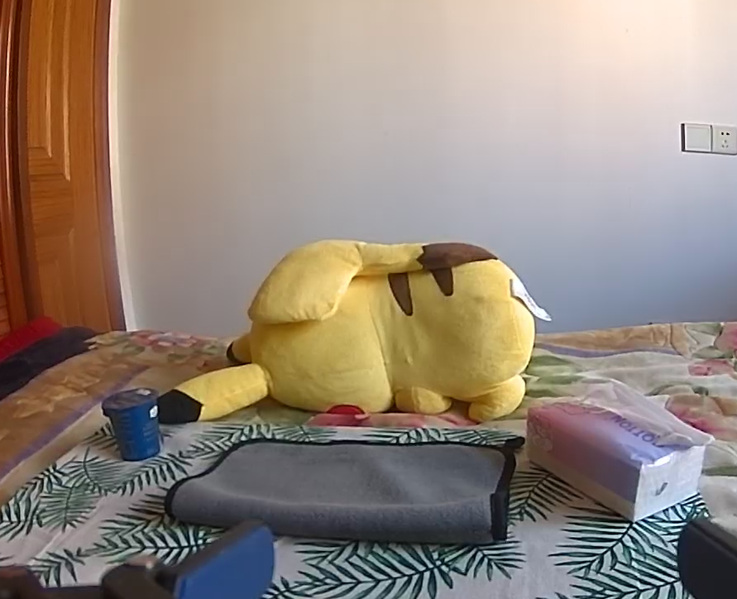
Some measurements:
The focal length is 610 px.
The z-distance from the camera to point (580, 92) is 1558 millimeters.
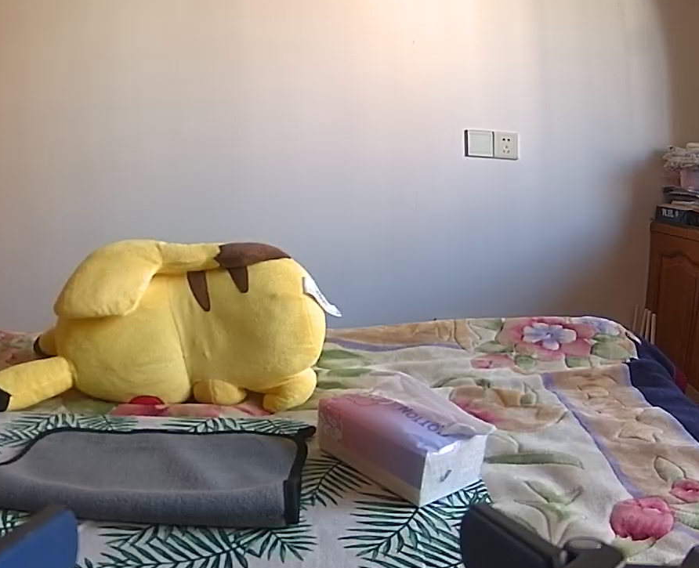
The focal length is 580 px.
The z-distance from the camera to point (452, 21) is 1633 millimeters.
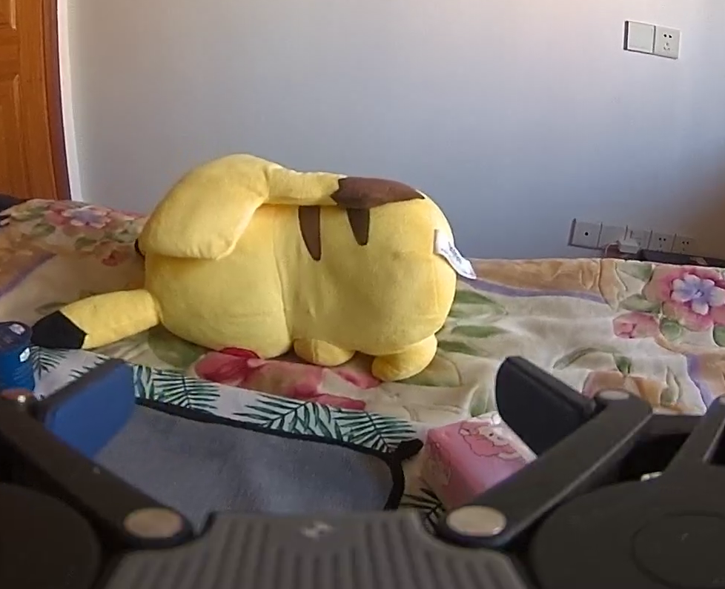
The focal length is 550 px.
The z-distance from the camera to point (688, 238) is 1436 millimeters.
